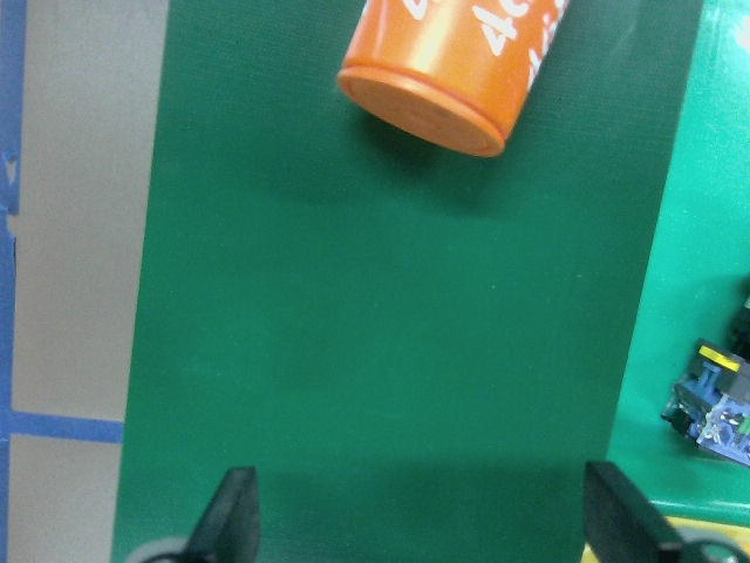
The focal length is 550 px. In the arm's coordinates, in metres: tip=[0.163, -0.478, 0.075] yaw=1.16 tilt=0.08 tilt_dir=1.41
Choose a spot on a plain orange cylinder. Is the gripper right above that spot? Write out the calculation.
Plain orange cylinder: pixel (447, 69)
Going straight down, the gripper lands at: (412, 464)
Offset right in the picture ≈ 0.003 m
Offset up in the picture ≈ 0.107 m
Picture right, in the arm's axes = (cos(yaw), sin(yaw)) = (cos(1.16), sin(1.16)) = (0.399, 0.917)
Picture up, in the arm's axes = (-sin(yaw), cos(yaw)) = (-0.917, 0.399)
Move = offset right × picture right + offset up × picture up = 0.003 × (0.399, 0.917) + 0.107 × (-0.917, 0.399) = (-0.097, 0.045) m
New position = tip + move = (0.163, -0.478) + (-0.097, 0.045) = (0.066, -0.433) m
Distance to move = √((-0.097)² + 0.045²) = 0.107 m
Lined up (within 0.02 m)? 0.107 ≥ 0.02, so no
